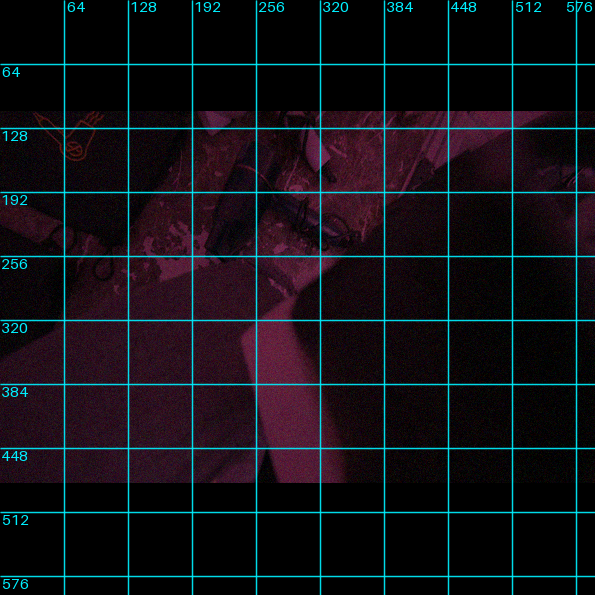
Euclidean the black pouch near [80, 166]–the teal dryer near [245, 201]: 220 millimetres
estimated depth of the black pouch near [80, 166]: 275 millimetres
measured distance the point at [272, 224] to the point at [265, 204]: 54 millimetres
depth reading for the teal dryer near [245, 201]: 282 millimetres
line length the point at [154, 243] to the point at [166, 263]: 30 millimetres
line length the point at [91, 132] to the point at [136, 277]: 189 millimetres
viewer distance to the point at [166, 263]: 307 millimetres
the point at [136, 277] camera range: 296 millimetres
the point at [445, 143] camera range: 491 millimetres
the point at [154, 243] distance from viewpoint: 303 millimetres
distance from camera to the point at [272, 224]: 359 millimetres
